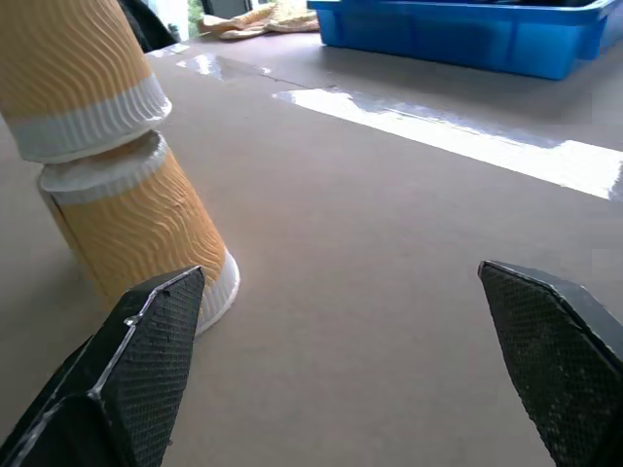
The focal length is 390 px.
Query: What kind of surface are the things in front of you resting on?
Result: A plain greyish-brown tabletop
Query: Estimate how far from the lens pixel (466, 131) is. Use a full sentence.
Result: Along the camera's viewing axis, pixel (466, 131) is 29.6 cm out.
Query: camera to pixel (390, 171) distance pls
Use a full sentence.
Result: Looking through the camera, pixel (390, 171) is about 27.0 cm away.
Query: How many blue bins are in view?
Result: There is one blue bin.
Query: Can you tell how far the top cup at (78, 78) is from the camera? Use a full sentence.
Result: Judging by eye, the top cup at (78, 78) is 13.4 cm from the camera.
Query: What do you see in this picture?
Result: Two ridged tan and white paper cups are stacked upside down near my open gripper, with a blue plastic bin and a crumpled cloth farther back.
